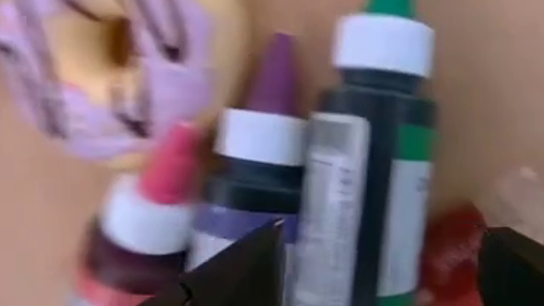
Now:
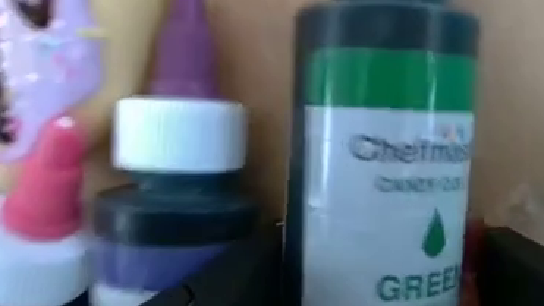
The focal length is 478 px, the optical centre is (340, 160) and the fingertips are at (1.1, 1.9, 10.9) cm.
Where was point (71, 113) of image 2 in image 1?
[191, 119]
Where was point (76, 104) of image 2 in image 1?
[195, 113]
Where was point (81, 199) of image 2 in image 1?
[193, 176]
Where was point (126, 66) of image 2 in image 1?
[226, 87]
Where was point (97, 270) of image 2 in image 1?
[202, 223]
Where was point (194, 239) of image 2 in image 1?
[264, 208]
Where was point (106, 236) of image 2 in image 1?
[209, 201]
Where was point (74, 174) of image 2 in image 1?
[189, 160]
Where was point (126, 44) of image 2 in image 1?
[228, 73]
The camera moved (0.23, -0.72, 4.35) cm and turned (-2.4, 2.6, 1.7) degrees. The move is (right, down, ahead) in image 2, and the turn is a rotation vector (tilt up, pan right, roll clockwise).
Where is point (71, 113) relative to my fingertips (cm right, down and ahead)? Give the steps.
Same point in image 1: (191, 119)
Lens distortion: small
Without the rotation = (191, 119) rotated by (2.4, -2.6, -1.7) degrees = (165, 103)
Parallax in x = 165 - 71 = 94 px
Pixels from centre = 165 - 340 = -175 px
Depth = (focal length × move right - pixels from centre × move ahead) / parallax = (478 × 0.23 - (-175) × 4.35) / 94 = (109.94 - (-761.25)) / 94 = 871.19 / 94 = 9.3 cm
Right of the camera = (x - centre x) × depth / focal length = (71 - 340) × 9.3 / 478 = -5.2 cm
Down from the camera = (y - centre y) × depth / focal length = (113 - 160) × 9.3 / 478 = -0.9 cm
Offset = (right, down, depth) - fingertips = (-5.2, -0.9, 9.3) - (1.1, 1.9, 10.9) = (-6.3, -2.8, -1.6) cm
Between the fingers? no
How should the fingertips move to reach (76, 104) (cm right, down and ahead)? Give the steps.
Same point in image 1: (195, 113)
Lens distortion: small
Without the rotation = (195, 113) rotated by (2.4, -2.6, -1.7) degrees = (169, 97)
Parallax in x = 169 - 76 = 93 px
Pixels from centre = 169 - 340 = -171 px
Depth = (focal length × move right - pixels from centre × move ahead) / parallax = (478 × 0.23 - (-171) × 4.35) / 93 = (109.94 - (-743.85)) / 93 = 853.79 / 93 = 9.2 cm
Right of the camera = (x - centre x) × depth / focal length = (76 - 340) × 9.2 / 478 = -5.1 cm
Down from the camera = (y - centre y) × depth / focal length = (104 - 160) × 9.2 / 478 = -1.1 cm
Offset = (right, down, depth) - fingertips = (-5.1, -1.1, 9.2) - (1.1, 1.9, 10.9) = (-6.2, -3.0, -1.7) cm
Between the fingers? no
